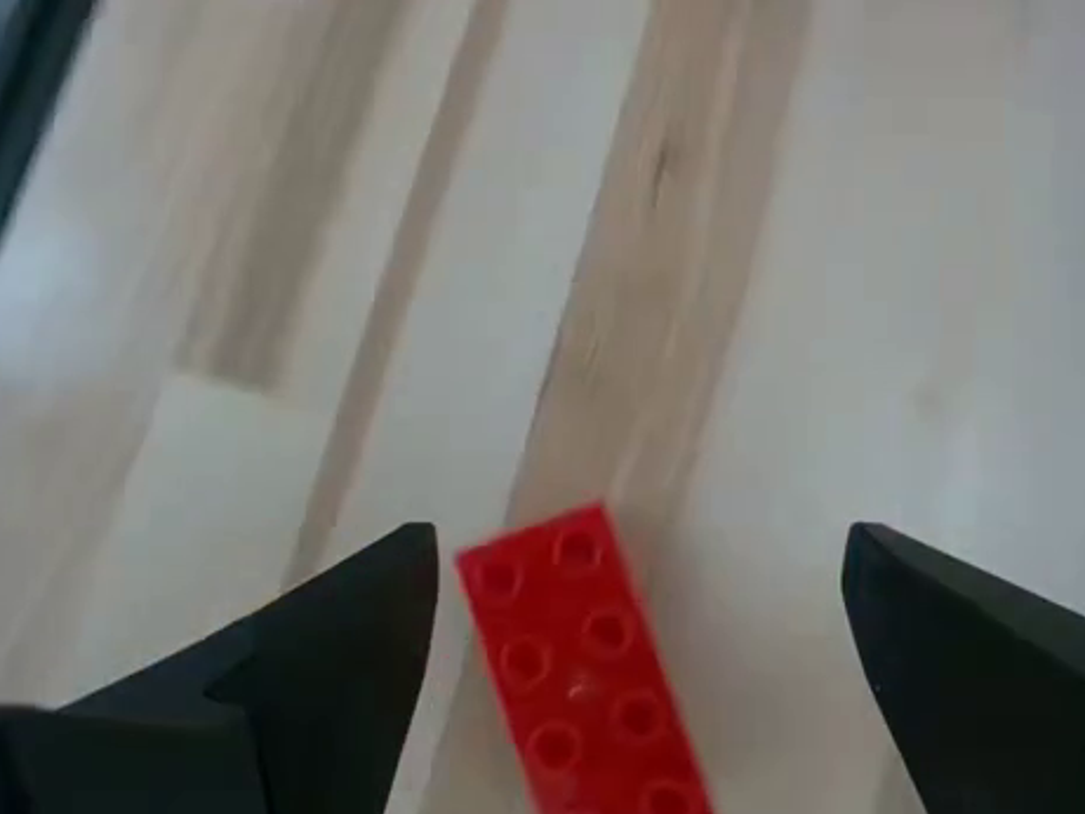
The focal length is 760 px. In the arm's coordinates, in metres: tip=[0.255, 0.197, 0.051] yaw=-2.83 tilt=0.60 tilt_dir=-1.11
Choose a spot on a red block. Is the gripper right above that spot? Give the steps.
Red block: at (582, 678)
Spot straight below the gripper: (648, 570)
Error right in the image ≈ -0.012 m
Error up in the image ≈ -0.020 m
Image right, in the arm's axes = (cos(yaw), sin(yaw)) = (cos(-2.83), sin(-2.83)) = (-0.952, -0.307)
Image up, in the arm's axes = (-sin(yaw), cos(yaw)) = (0.307, -0.952)
Move = error right × image right + error up × image up = -0.012 × (-0.952, -0.307) + (-0.020) × (0.307, -0.952) = (0.005, 0.023) m
Target = tip + move = (0.255, 0.197) + (0.005, 0.023) = (0.260, 0.220) m
Distance to move = √(0.005² + 0.023²) = 0.024 m
Lined up (within 0.02 m)? 0.024 ≥ 0.02, so no
